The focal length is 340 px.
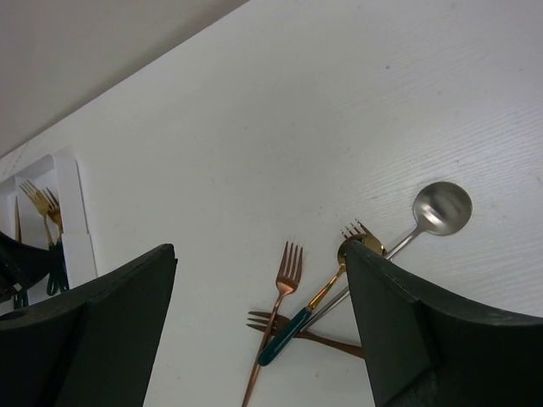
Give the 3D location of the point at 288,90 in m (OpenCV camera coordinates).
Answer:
(0.020, -0.133, 0.402)

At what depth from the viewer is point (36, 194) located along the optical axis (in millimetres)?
553

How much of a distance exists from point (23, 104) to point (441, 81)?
576 mm

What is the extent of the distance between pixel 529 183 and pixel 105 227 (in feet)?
1.70

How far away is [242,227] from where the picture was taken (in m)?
0.41

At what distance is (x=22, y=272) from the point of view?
43.3 centimetres

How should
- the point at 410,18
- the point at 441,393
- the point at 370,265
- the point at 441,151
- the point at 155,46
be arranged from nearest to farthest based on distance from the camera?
the point at 441,393 → the point at 370,265 → the point at 441,151 → the point at 410,18 → the point at 155,46

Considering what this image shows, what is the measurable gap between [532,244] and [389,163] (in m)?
0.14

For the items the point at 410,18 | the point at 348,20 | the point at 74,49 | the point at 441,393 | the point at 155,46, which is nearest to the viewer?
the point at 441,393

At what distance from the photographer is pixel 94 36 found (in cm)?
43.3

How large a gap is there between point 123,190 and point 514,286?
1.572 ft

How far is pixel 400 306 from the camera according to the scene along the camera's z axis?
8.4 cm

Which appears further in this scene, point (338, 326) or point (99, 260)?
point (99, 260)

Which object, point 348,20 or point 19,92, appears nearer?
point 348,20

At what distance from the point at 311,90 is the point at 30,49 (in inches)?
14.02

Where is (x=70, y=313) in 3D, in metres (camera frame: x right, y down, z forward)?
(-0.045, 0.024, 0.074)

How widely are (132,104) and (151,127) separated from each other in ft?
0.18

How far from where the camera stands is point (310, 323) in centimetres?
35.7

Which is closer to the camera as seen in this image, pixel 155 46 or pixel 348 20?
pixel 348 20

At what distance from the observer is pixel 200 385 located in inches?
16.07

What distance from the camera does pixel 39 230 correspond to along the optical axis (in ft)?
1.79

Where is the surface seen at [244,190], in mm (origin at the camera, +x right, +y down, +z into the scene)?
(-32, -16, 411)

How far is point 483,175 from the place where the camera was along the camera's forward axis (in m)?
0.31
